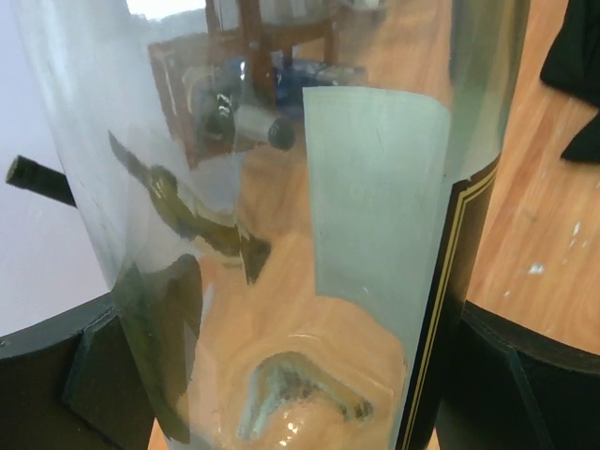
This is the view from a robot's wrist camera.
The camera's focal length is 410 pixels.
Prompt: Which is farther out, point 562,283 or point 43,182?
Response: point 43,182

Prompt: Say the depth of point 459,425. Answer in millimetres. Digits only.
Response: 101

Prompt: how much further is point 565,106 than point 133,421 from the cam
Answer in millimetres. Digits only.
Response: 238

Prompt: distance from camera to point 487,307 (millimetres)? Digits only.
Response: 329

Prompt: Let me check the distance from point 133,421 to point 562,283. Answer in millimetres. Digits only.
Response: 307

Prompt: what is distance of point 0,349 to the camera
Answer in millimetres. Digits only.
Response: 71

Prompt: What's the straight distance from point 565,106 over to point 43,182 (millimetres)? Digits only.
Response: 475

Prompt: What is the true 3D distance from point 0,349 to point 487,307 (millimetres)? Digits only.
Response: 333

